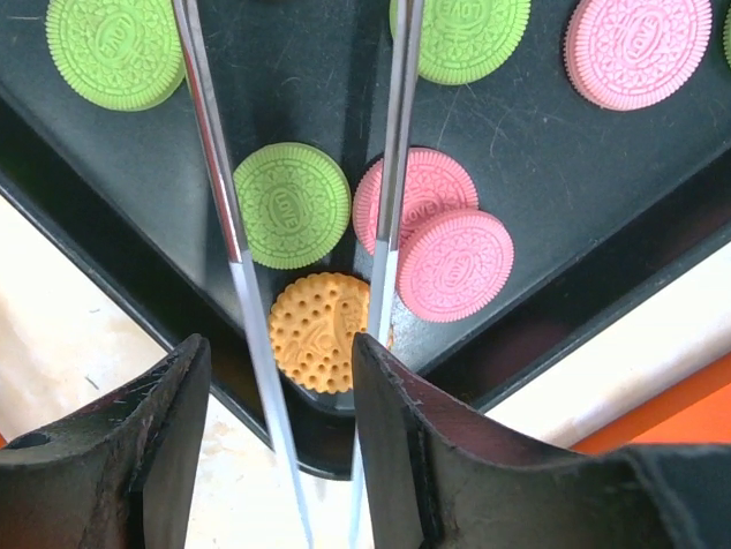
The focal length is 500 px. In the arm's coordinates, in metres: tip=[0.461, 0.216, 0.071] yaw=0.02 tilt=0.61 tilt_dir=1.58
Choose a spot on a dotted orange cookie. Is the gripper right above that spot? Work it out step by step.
Dotted orange cookie: pixel (318, 331)
Where the gripper would land: (282, 305)
Error right in the picture: about 0.014 m
Error up in the picture: about -0.010 m
Picture right, in the arm's axes = (cos(yaw), sin(yaw)) = (cos(0.02), sin(0.02)) = (1.000, 0.020)
Picture up, in the arm's axes = (-sin(yaw), cos(yaw)) = (-0.020, 1.000)
Move = error right * picture right + error up * picture up = 0.014 * (1.000, 0.020) + (-0.010) * (-0.020, 1.000) = (0.014, -0.010) m
Goal = tip + move = (0.461, 0.216) + (0.014, -0.010) = (0.475, 0.206) m
Distance to move = sqrt(0.014^2 + (-0.010)^2) = 0.017 m
Lined up (within 0.02 m)? 0.017 < 0.02, so yes
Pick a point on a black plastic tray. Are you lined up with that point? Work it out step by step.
Black plastic tray: pixel (544, 158)
Where the gripper would land: (282, 305)
Error right in the picture: about 0.095 m
Error up in the picture: about 0.054 m
Picture right, in the arm's axes = (cos(yaw), sin(yaw)) = (cos(0.02), sin(0.02)) = (1.000, 0.020)
Picture up, in the arm's axes = (-sin(yaw), cos(yaw)) = (-0.020, 1.000)
Move = error right * picture right + error up * picture up = 0.095 * (1.000, 0.020) + 0.054 * (-0.020, 1.000) = (0.094, 0.056) m
Goal = tip + move = (0.461, 0.216) + (0.094, 0.056) = (0.555, 0.272) m
Distance to move = sqrt(0.094^2 + 0.056^2) = 0.109 m
Lined up (within 0.02 m)? 0.109 >= 0.02, so no
